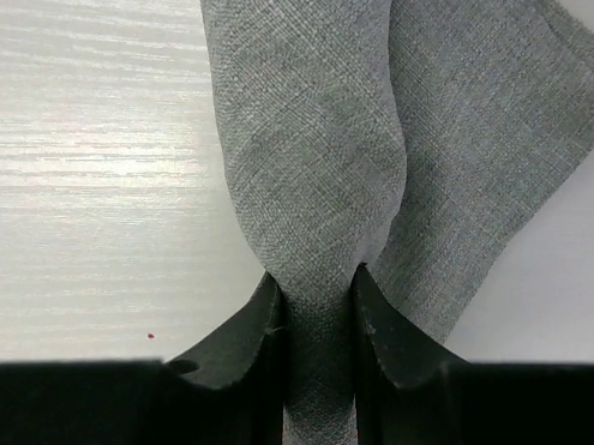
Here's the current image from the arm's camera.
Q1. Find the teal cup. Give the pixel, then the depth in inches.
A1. I don't see a teal cup.

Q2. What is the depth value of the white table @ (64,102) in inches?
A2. I'd say 5.4 inches.

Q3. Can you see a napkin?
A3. yes

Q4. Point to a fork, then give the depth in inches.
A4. There isn't a fork in this view.

